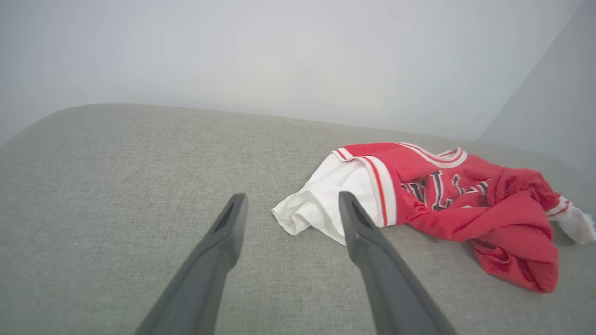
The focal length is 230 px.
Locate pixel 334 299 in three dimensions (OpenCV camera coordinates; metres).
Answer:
(0.030, 0.101, 0.187)

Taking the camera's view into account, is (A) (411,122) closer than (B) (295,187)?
No

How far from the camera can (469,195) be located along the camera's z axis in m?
0.255

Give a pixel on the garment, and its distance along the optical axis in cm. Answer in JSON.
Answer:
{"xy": [447, 195], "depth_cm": 26.7}

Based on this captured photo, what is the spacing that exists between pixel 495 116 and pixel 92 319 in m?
0.918

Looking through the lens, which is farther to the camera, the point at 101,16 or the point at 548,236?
the point at 101,16

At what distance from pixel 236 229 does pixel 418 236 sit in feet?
0.739

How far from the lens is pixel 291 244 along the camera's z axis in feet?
0.707

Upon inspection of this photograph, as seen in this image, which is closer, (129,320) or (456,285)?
(129,320)

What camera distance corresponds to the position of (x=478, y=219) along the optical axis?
0.216 m

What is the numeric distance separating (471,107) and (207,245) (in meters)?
0.775

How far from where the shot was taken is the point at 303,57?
488mm

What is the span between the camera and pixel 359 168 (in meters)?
0.234

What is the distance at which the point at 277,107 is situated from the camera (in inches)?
21.94

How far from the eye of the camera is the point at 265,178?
0.894 ft

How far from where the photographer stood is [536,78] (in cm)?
58.4

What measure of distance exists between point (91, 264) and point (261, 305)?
14.4 centimetres

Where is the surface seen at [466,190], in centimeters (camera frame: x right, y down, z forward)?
(20.6, 1.6, 27.3)
